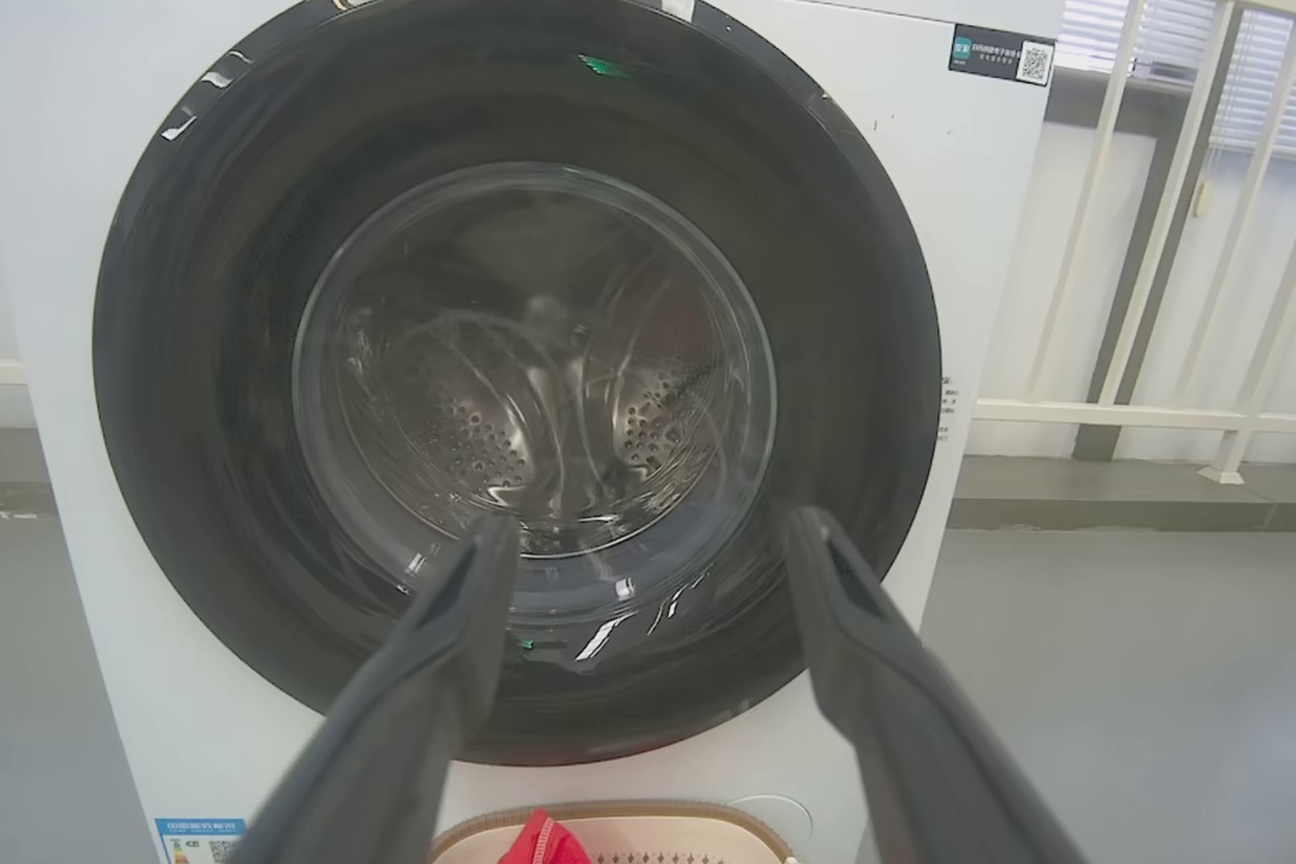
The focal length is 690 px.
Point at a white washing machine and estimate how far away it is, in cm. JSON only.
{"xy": [509, 210], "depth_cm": 41.6}
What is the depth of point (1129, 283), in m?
1.421
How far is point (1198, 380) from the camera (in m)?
1.519
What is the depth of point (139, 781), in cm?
50.6
